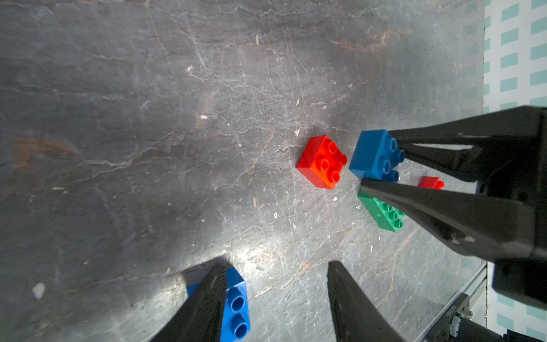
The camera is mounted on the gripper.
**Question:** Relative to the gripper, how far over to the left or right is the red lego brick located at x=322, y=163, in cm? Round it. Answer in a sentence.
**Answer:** The off-center distance of the red lego brick located at x=322, y=163 from the gripper centerline is 4 centimetres to the right.

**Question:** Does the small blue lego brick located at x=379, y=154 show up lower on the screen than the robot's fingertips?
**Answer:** No.

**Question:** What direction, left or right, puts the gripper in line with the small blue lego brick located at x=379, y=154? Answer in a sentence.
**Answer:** To line up with the small blue lego brick located at x=379, y=154, the gripper must shift right.

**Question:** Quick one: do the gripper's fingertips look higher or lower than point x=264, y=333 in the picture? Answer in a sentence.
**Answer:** In the picture, the gripper's fingertips appear higher than point x=264, y=333.

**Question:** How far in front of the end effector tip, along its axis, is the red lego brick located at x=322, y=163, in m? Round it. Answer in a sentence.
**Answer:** Measured along the approach axis, the fingertips are short of the red lego brick located at x=322, y=163 by 0.08 metres.

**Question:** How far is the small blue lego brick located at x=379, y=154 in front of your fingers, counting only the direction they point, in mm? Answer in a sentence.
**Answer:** Looking down the gripper's axis, the fingertips are behind the small blue lego brick located at x=379, y=154 by 60 millimetres.

